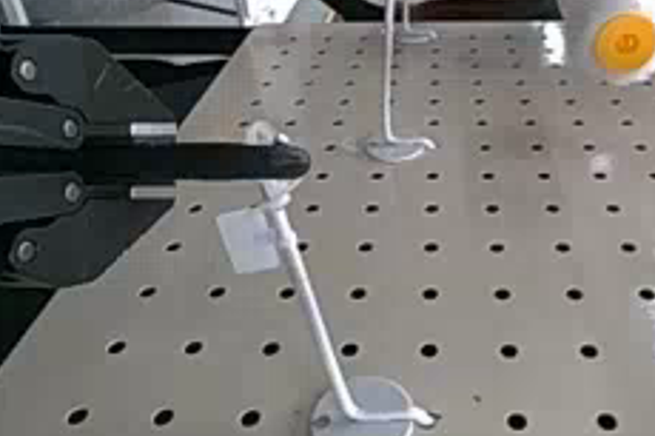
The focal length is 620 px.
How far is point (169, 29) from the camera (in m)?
0.535
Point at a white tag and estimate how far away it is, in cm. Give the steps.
Position in the image: (246, 235)
Edge pixels: (227, 247), (271, 235)
Apparent size = sqrt((271 - 227)^2 + (247 - 235)^2) = 46 px
Real size: about 1.3 cm
Depth = focal length * real size / apparent size = 620 * 1.3 / 46 = 17.5 cm
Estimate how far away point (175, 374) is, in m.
0.218
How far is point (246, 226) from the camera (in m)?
0.169
